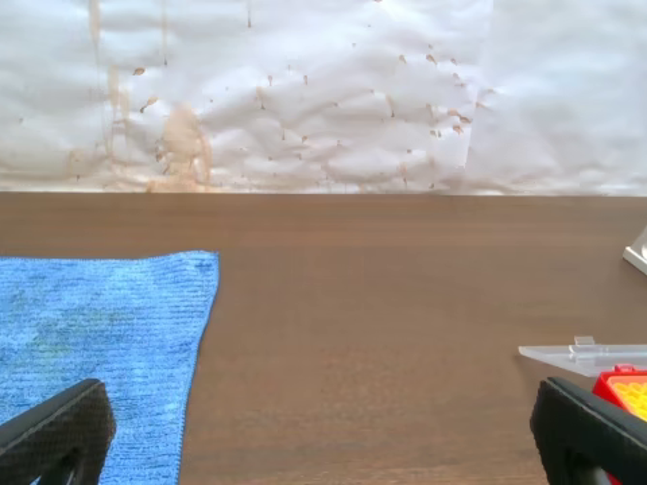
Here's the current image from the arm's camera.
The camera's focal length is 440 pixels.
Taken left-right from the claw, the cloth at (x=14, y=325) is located twenty-six centimetres left.
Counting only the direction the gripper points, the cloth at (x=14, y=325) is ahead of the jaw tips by twenty centimetres.
